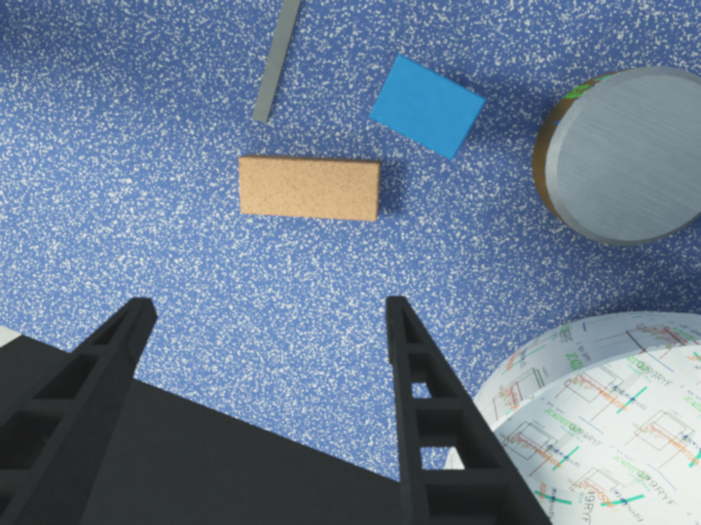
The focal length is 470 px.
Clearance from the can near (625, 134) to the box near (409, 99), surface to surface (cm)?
4.4
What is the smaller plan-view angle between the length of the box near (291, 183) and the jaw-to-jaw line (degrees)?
2
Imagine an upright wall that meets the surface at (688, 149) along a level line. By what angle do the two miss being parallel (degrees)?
90
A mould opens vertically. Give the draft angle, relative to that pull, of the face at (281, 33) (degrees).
90
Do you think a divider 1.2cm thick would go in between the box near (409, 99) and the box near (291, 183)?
yes
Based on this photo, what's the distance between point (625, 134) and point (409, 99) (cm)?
11.3
